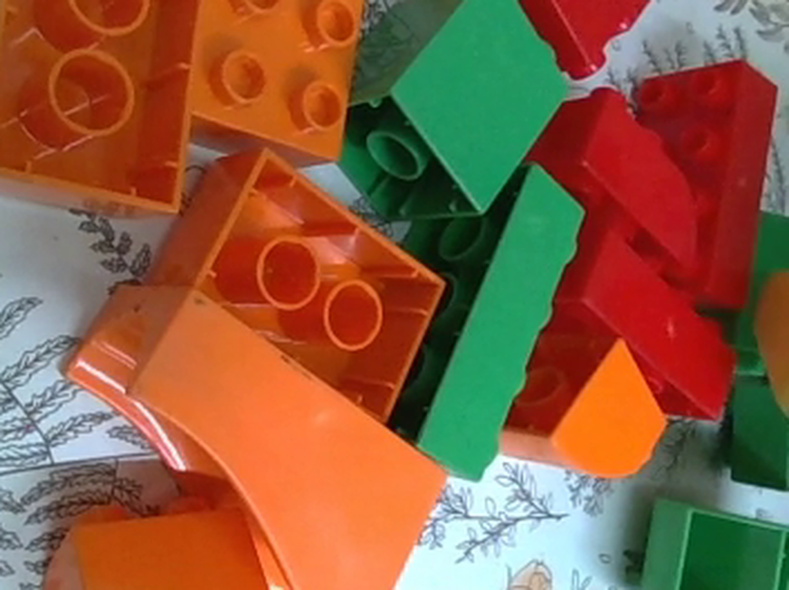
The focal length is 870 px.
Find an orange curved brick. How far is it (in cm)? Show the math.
Pixel: (340, 495)
Endpoints: (87, 338), (402, 570)
Apparent size = √((402 − 87)² + (570 − 338)²) = 391 px
True size ≈ 6.9 cm
Depth = focal length × true size ÷ apparent size = 870 × 6.9 ÷ 391 = 15.4 cm
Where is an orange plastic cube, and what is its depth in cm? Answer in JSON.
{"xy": [72, 97], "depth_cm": 13.8}
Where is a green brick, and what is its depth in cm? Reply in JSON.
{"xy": [727, 577], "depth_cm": 22.9}
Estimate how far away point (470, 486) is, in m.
0.21
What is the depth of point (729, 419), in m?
0.28
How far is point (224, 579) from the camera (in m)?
0.15
